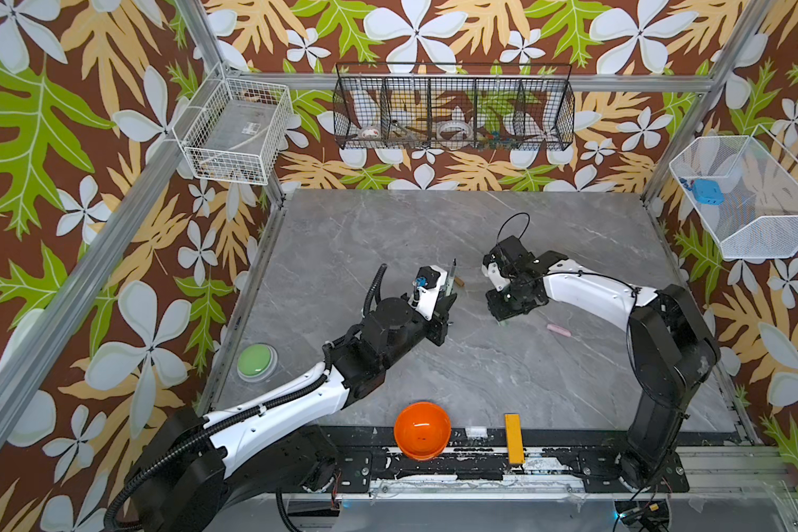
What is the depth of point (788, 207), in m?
0.747
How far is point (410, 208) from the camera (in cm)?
122.2
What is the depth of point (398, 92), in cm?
95.3
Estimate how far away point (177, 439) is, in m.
0.422
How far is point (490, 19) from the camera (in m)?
0.852
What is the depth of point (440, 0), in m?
0.823
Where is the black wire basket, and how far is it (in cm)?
(386, 105), 98.4 cm
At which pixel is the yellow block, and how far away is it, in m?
(513, 422), 0.809 m
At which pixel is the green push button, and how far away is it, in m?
(257, 362), 0.877 m
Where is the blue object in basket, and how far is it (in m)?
(707, 191), 0.871 m
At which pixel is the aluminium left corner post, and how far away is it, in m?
(198, 21), 0.829 m
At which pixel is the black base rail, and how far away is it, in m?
(361, 459), 0.767 m
